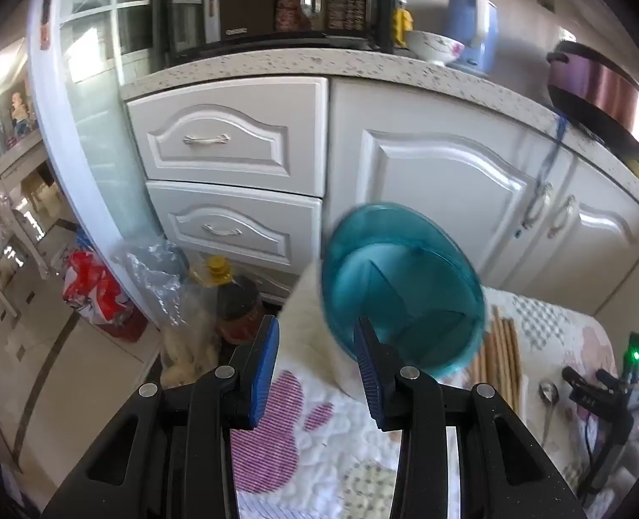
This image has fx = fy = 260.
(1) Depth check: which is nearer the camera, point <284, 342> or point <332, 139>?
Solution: Point <284, 342>
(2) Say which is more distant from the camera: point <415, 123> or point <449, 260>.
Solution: Point <415, 123>
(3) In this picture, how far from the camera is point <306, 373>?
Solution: Approximately 24cm
